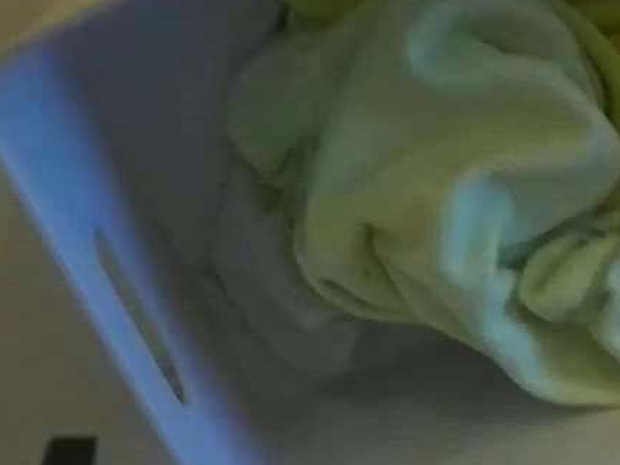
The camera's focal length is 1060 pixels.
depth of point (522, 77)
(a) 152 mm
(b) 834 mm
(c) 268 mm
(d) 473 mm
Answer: d
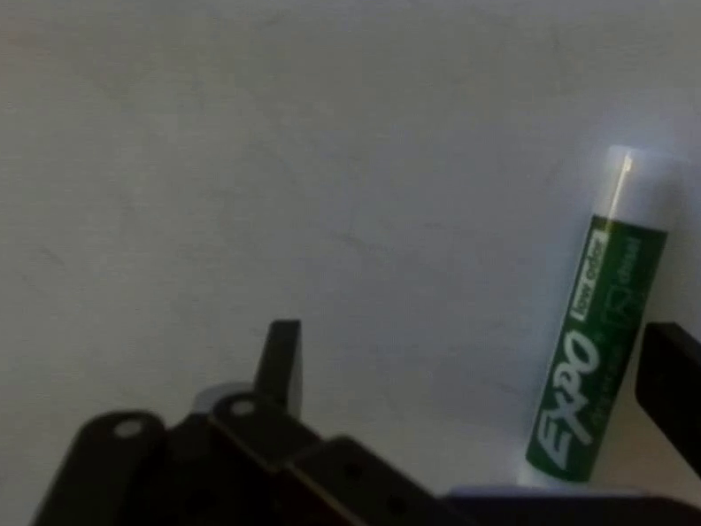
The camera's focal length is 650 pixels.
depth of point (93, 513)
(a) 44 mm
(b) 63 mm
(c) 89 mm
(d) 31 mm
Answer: c
